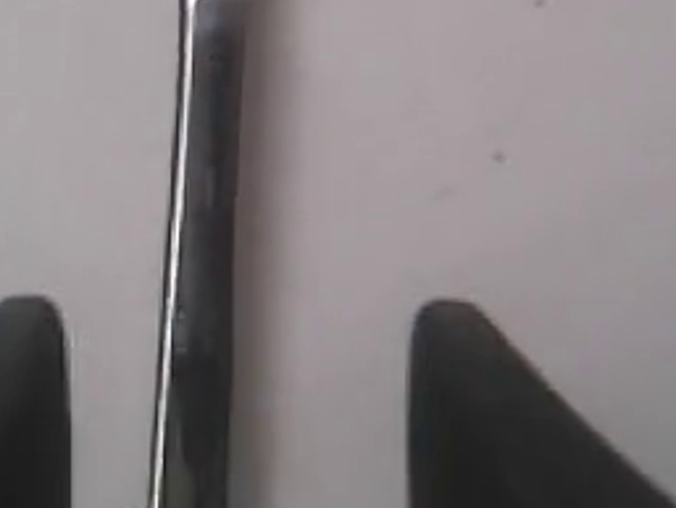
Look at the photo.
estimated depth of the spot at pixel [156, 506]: 0.185 meters.
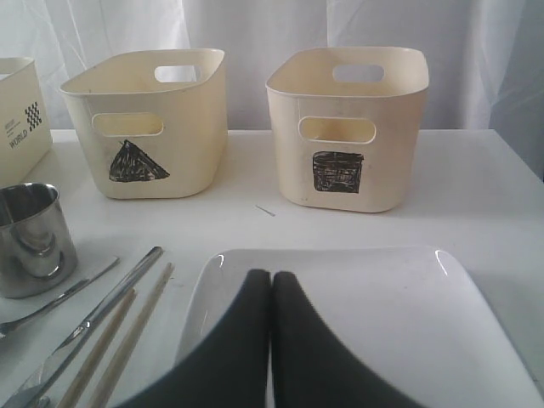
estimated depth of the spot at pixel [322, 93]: 0.671 meters.
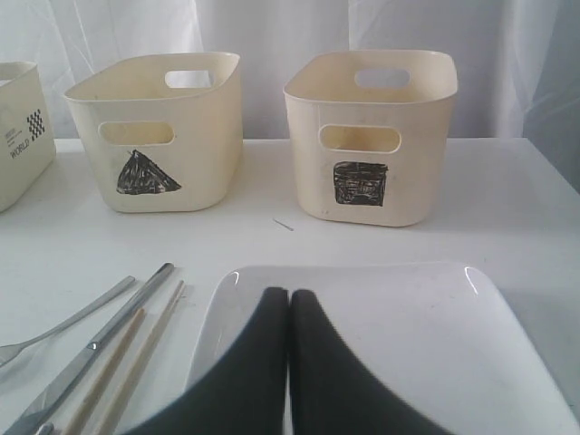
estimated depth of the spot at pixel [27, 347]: 0.379 meters.
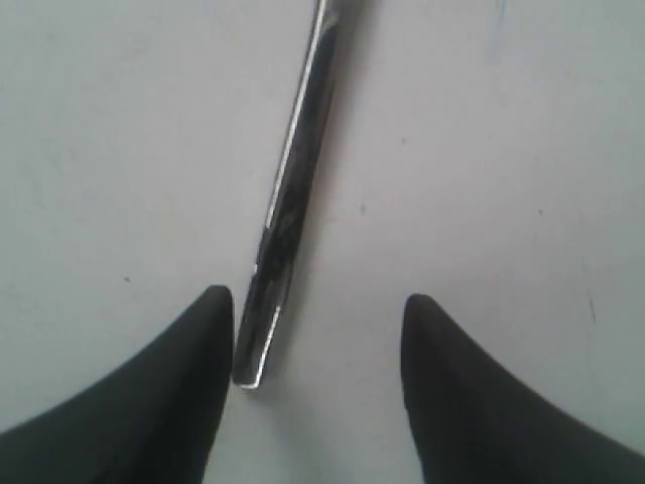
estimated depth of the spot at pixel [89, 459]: 0.061 meters.
